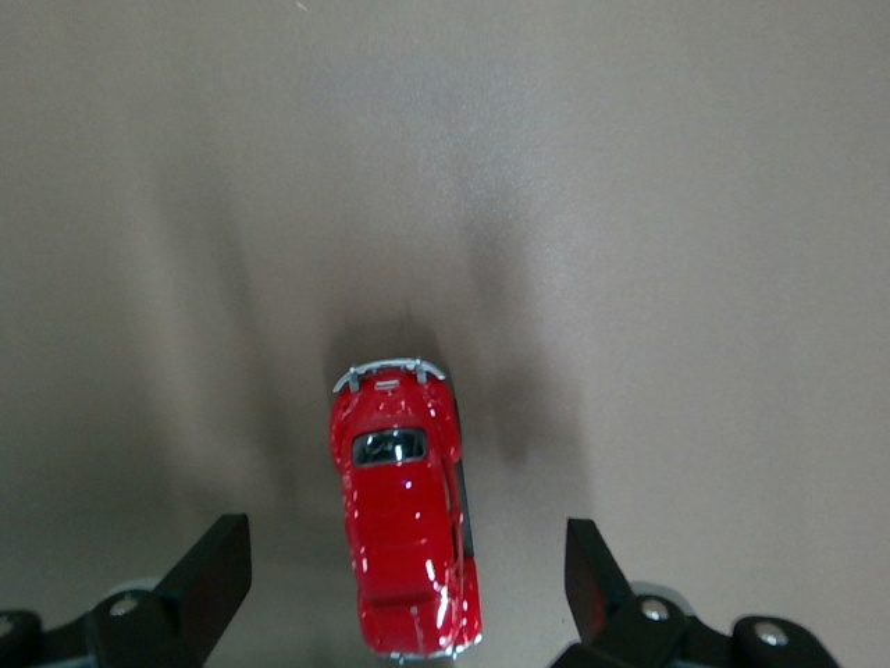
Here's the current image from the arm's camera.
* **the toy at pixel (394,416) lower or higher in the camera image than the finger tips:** higher
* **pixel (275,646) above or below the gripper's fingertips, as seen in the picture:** below
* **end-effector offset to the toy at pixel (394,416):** left: 0.6 cm, then up: 3.3 cm, then forward: 1.1 cm
